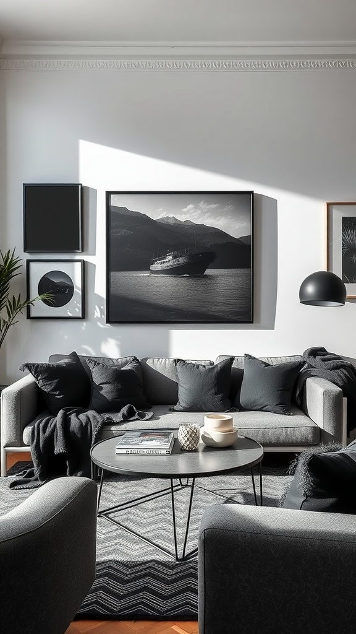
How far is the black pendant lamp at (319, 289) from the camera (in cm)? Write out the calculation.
Opposite edges: (299, 290), (346, 290)
Physical size ≈ 33.4 cm
Size in the image = 346 - 299 = 47 px
Focal length ≈ 530 px
Depth = focal length * physical size / size in the image = 530 * 33.4 / 47 = 376.6 cm
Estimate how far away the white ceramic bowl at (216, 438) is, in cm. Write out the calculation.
Opposite edges: (200, 435), (237, 437)
Physical size ≈ 19.2 cm
Size in the image = sqrt((237 - 200)^2 + (437 - 435)^2) = 37 px
Depth = focal length * physical size / size in the image = 530 * 19.2 / 37 = 275.0 cm
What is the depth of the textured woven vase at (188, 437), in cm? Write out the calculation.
Opposite edges: (188, 423), (188, 451)
Physical size ≈ 14.1 cm
Size in the image = 451 - 423 = 28 px
Depth = focal length * physical size / size in the image = 530 * 14.1 / 28 = 266.9 cm
